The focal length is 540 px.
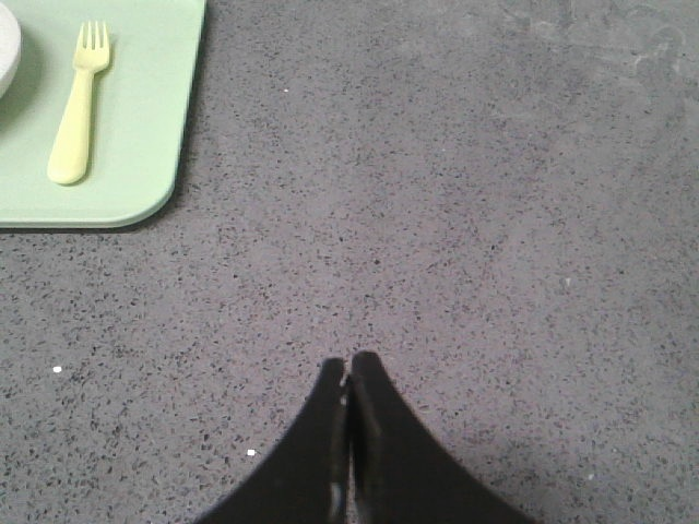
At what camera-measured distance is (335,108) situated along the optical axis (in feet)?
1.302

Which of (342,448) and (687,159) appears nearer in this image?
(342,448)

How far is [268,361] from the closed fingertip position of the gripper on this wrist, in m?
0.169

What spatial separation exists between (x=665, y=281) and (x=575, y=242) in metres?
0.055

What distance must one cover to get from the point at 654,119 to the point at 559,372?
0.797ft

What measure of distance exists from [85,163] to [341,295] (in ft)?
0.610

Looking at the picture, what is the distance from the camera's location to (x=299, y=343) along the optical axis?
0.285 m

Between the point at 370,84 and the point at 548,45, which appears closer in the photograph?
the point at 370,84

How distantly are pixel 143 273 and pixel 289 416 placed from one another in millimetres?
117

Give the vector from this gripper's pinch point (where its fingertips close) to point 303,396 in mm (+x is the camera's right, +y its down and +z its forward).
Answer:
(-25, 42, 152)

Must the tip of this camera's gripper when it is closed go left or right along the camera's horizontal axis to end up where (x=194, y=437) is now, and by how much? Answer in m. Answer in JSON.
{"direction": "left", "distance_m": 0.074}

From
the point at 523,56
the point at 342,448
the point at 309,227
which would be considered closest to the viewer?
the point at 342,448

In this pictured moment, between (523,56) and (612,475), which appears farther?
(523,56)

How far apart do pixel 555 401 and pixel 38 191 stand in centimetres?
31.9

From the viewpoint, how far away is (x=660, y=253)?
33.8cm

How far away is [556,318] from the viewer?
305mm

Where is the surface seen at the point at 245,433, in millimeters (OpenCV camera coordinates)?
(-48, 88, 256)

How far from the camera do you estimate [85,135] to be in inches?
14.15

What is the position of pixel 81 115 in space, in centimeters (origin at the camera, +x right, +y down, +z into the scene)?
(-18.1, -9.2, 37.0)

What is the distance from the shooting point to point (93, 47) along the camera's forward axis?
417 mm

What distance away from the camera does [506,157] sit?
1.244ft

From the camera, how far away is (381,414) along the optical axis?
0.087 metres

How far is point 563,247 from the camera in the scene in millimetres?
335

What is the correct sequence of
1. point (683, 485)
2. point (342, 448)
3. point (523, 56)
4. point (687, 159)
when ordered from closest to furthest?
1. point (342, 448)
2. point (683, 485)
3. point (687, 159)
4. point (523, 56)

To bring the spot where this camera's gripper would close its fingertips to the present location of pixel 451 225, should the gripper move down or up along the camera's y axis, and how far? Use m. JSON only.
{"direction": "up", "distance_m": 0.047}

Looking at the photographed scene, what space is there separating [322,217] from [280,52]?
6.74 inches

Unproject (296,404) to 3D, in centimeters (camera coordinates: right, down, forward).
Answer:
(-2.5, 7.7, 26.6)
